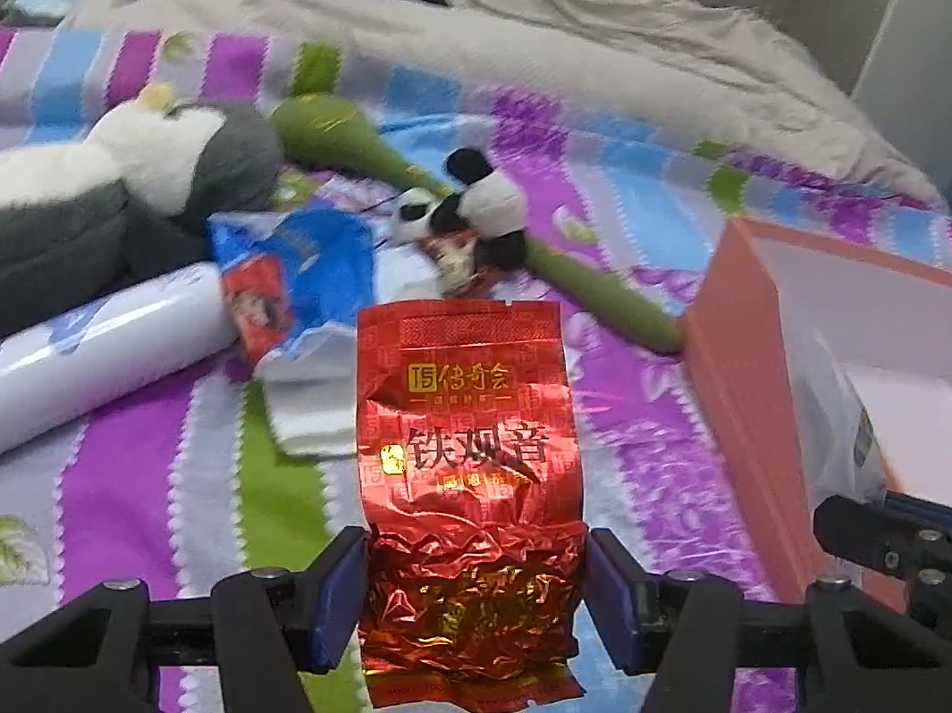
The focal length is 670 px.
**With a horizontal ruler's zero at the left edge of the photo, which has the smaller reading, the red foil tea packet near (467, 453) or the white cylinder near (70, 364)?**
The white cylinder

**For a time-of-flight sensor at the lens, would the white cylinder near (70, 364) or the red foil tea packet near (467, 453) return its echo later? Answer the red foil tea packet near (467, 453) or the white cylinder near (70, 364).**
The white cylinder

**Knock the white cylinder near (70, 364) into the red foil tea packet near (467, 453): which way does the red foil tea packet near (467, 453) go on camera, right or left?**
Right

